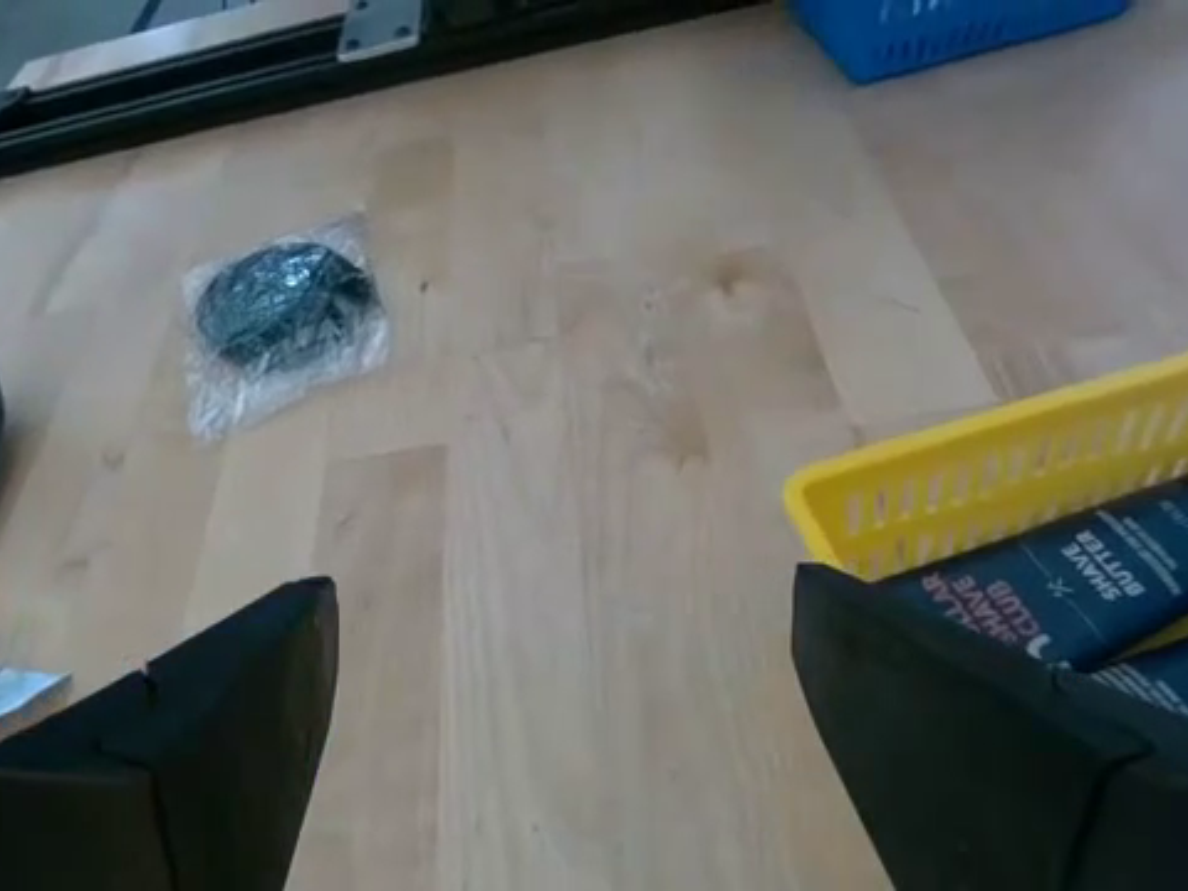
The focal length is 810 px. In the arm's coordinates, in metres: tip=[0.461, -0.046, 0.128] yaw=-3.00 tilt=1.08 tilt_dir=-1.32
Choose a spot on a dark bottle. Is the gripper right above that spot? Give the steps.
Dark bottle: at (1085, 582)
Spot straight below the gripper: (629, 860)
Offset right in the picture ≈ 0.123 m
Offset up in the picture ≈ 0.050 m
Picture right, in the arm's axes = (cos(yaw), sin(yaw)) = (cos(-3.00), sin(-3.00)) = (-0.990, -0.141)
Picture up, in the arm's axes = (-sin(yaw), cos(yaw)) = (0.141, -0.990)
Move = offset right × picture right + offset up × picture up = 0.123 × (-0.990, -0.141) + 0.050 × (0.141, -0.990) = (-0.115, -0.067) m
New position = tip + move = (0.461, -0.046) + (-0.115, -0.067) = (0.346, -0.113) m
Distance to move = √((-0.115)² + (-0.067)²) = 0.133 m
Lined up (within 0.02 m)? 0.133 ≥ 0.02, so no
